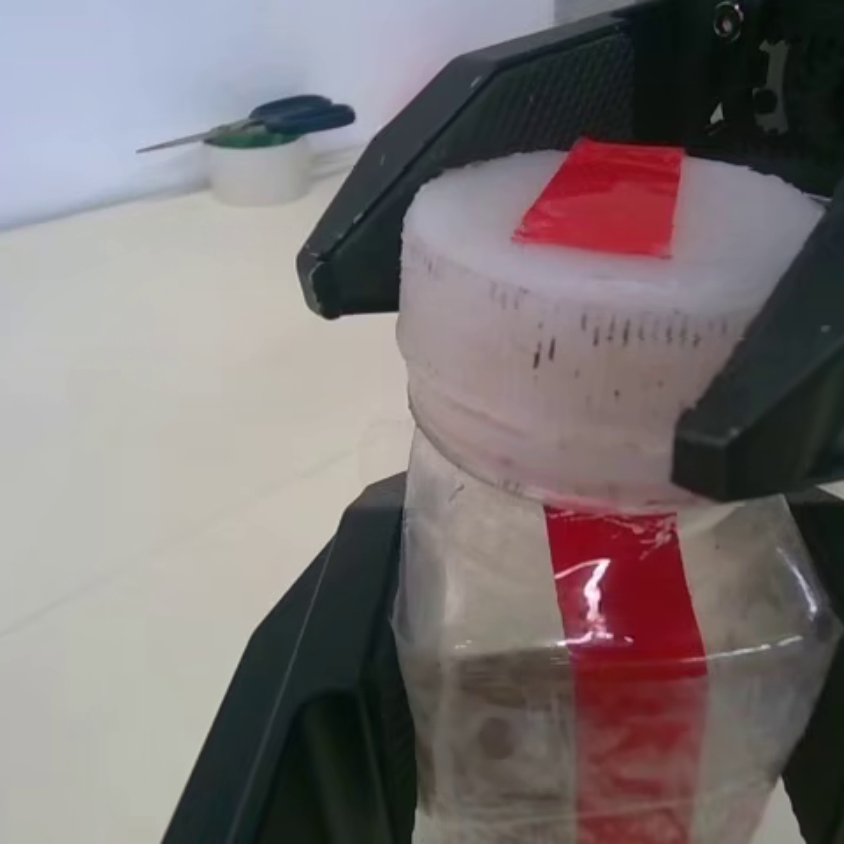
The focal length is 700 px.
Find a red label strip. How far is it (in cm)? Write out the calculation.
Location: (633, 637)
Endpoints: (573, 679), (705, 666)
Apparent size = √((705 − 573)² + (679 − 666)²) = 133 px
True size ≈ 1.1 cm
Distance from the camera = focal length × true size ÷ apparent size = 700 × 1.1 ÷ 133 = 5.8 cm
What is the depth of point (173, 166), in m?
0.555
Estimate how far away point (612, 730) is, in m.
0.061
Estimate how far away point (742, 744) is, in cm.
6.4
